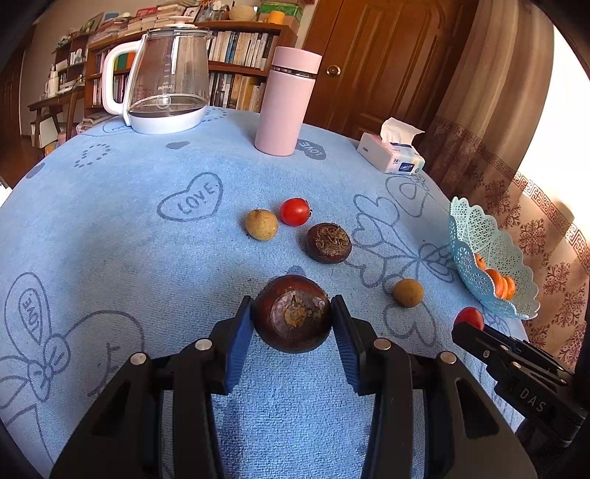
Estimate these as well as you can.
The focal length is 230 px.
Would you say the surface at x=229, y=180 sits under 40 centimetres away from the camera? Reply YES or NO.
YES
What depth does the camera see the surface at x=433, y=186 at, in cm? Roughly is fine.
43 centimetres
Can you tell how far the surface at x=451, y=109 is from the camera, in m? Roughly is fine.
0.71 metres
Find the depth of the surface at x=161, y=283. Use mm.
135 millimetres
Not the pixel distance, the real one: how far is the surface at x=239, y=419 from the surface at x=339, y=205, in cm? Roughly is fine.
23 centimetres
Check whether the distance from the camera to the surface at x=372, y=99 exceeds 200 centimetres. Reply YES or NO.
NO
